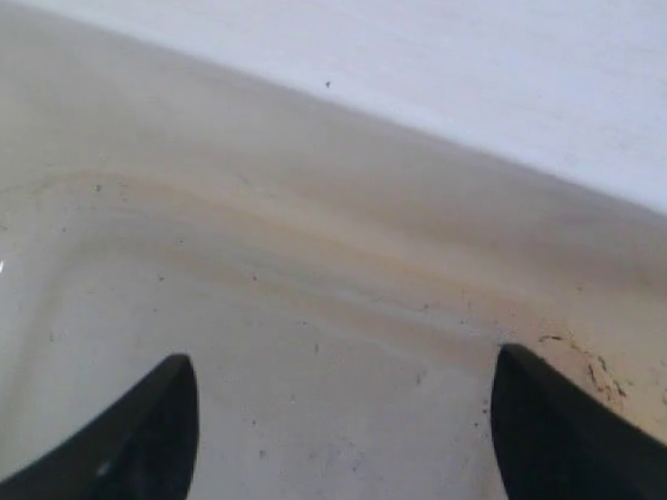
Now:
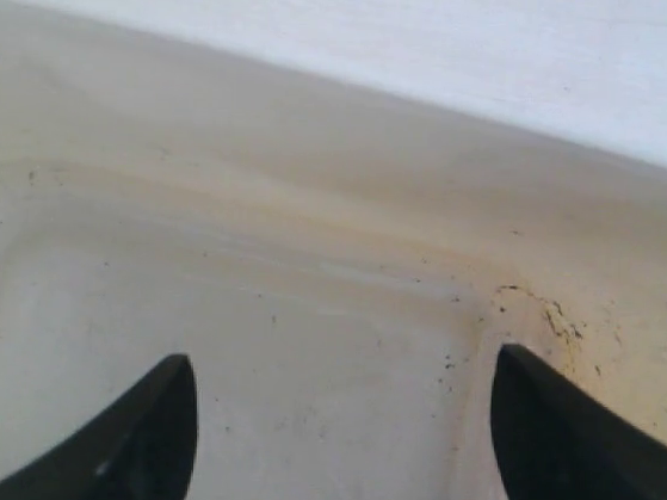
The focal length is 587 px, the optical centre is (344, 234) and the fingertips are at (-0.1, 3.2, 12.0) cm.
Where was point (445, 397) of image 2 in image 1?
[480, 442]
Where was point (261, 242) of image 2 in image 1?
[311, 272]
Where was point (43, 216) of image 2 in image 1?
[105, 228]
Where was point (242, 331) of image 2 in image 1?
[283, 356]
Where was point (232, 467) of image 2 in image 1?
[263, 491]
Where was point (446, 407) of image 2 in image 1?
[480, 452]
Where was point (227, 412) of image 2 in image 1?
[262, 435]
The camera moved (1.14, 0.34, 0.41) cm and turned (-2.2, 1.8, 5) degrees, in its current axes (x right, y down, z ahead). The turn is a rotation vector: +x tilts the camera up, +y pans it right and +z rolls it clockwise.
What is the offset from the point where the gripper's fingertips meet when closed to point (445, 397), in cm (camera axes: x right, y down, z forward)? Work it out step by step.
Same point in image 1: (480, 442)
Lens distortion: small
Without the rotation = (480, 442) rotated by (2.2, -1.8, -5) degrees = (475, 404)
Parallax in x = 475 − 445 = 30 px
Pixels from centre = 475 − 344 = 131 px
Depth = (focal length × move right − pixels from centre × move ahead) / parallax = (587 × 1.14 − 131 × 0.41) / 30 = (669.18 − 53.71) / 30 = 615.47 / 30 = 20.5 cm
Right of the camera = (x − centre x) × depth / focal length = (445 − 344) × 20.5 / 587 = 3.5 cm
Down from the camera = (y − centre y) × depth / focal length = (397 − 234) × 20.5 / 587 = 5.7 cm
From the fingertips = (right, down, depth) − fingertips = (3.5, 5.7, 20.5) − (-0.1, 3.2, 12.0) = (3.6, 2.5, 8.5) cm
Would the fingertips close on that exact spot? no
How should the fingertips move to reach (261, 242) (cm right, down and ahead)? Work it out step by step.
Same point in image 1: (311, 272)
Lens distortion: small
Without the rotation = (311, 272) rotated by (2.2, -1.8, -5) degrees = (295, 253)
Parallax in x = 295 − 261 = 34 px
Pixels from centre = 295 − 344 = -49 px
Depth = (focal length × move right − pixels from centre × move ahead) / parallax = (587 × 1.14 − (-49) × 0.41) / 34 = (669.18 − (-20.09)) / 34 = 689.27 / 34 = 20.3 cm
Right of the camera = (x − centre x) × depth / focal length = (261 − 344) × 20.3 / 587 = -2.9 cm
Down from the camera = (y − centre y) × depth / focal length = (242 − 234) × 20.3 / 587 = 0.3 cm
From the fingertips = (right, down, depth) − fingertips = (-2.9, 0.3, 20.3) − (-0.1, 3.2, 12.0) = (-2.8, -2.9, 8.3) cm
Would the fingertips close on that exact spot? no
